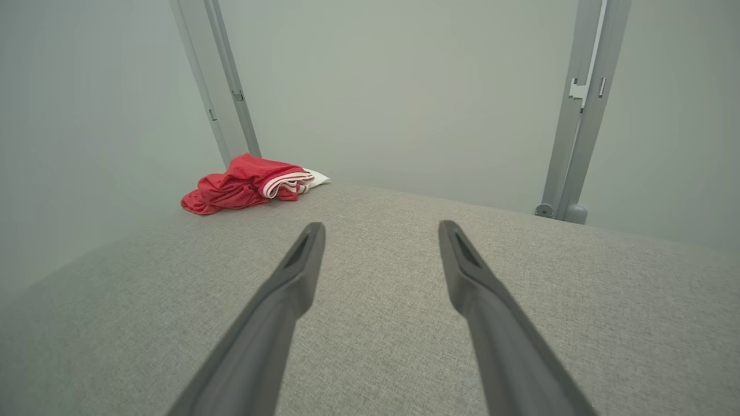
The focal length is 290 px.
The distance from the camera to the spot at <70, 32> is 60.7 centimetres.
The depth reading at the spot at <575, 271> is 27.0 centimetres.
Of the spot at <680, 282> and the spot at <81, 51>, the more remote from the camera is the spot at <81, 51>.
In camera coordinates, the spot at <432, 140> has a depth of 72.5 centimetres.
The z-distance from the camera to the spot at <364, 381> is 20.1 centimetres.
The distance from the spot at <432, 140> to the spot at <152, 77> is 79.2 centimetres.
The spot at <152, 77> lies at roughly 77.1 centimetres from the camera.
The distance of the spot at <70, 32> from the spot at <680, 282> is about 114.7 centimetres.
